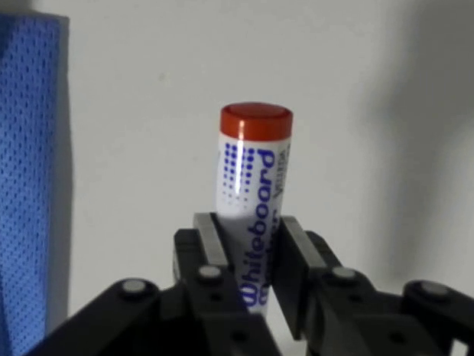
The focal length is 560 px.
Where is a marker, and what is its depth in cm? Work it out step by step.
Position in the image: (258, 122)
Endpoints: (215, 204), (280, 210)
Apparent size = √((280 − 215)² + (210 − 204)²) = 65 px
Real size ≈ 1.8 cm
Distance from the camera = focal length × real size ÷ apparent size = 560 × 1.8 ÷ 65 = 15.5 cm
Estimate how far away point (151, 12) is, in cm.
20.3
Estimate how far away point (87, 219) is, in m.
0.247
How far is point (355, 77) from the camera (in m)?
0.211
